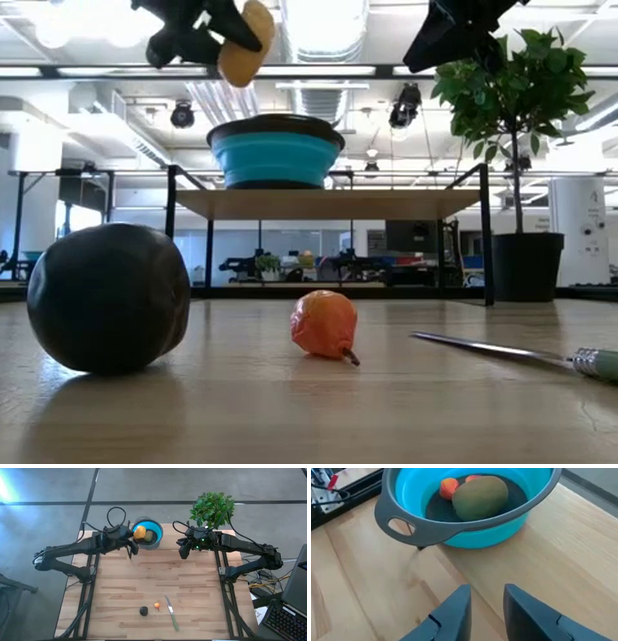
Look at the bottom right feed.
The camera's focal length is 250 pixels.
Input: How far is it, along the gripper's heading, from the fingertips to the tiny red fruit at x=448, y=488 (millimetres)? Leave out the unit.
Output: 252
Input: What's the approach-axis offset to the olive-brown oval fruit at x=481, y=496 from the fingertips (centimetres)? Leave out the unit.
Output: 19.8
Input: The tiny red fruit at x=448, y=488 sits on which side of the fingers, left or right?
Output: left
